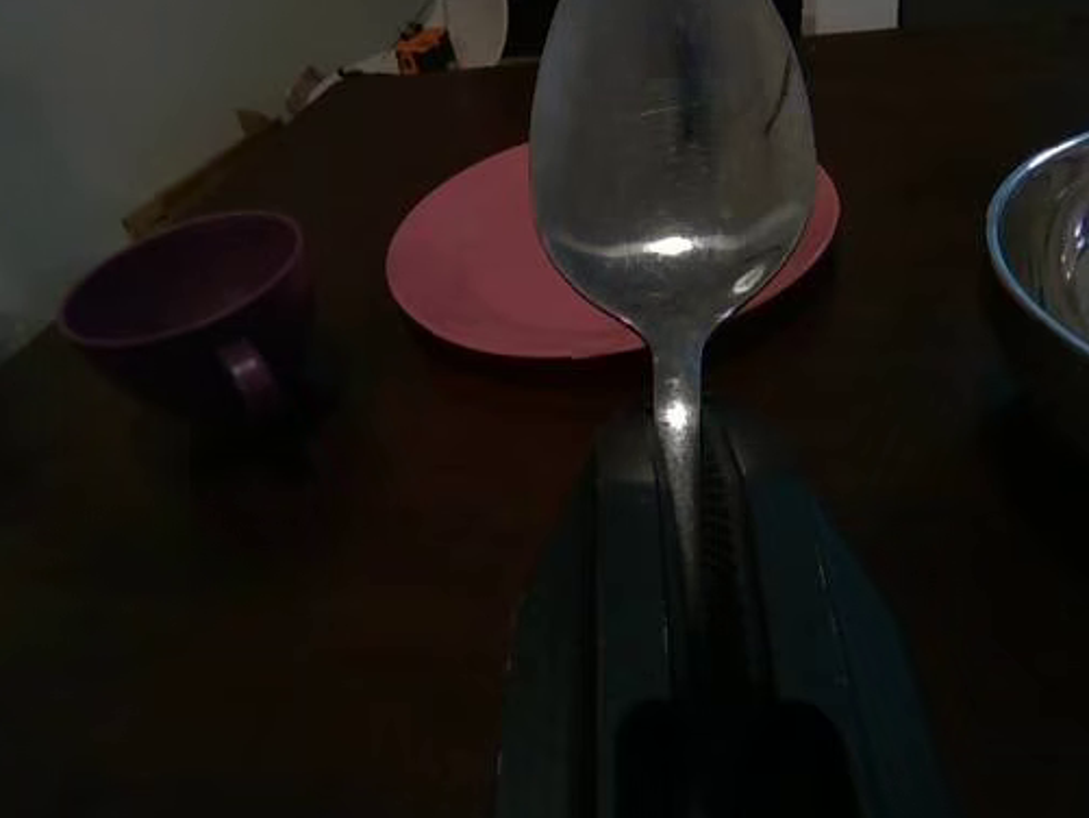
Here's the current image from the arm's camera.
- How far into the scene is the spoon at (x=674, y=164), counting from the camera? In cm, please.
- 13.2 centimetres
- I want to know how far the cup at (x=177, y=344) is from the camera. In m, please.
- 0.298 metres
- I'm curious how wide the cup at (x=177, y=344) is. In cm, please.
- 9.1 centimetres
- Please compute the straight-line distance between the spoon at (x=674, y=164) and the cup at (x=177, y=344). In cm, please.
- 22.7 centimetres
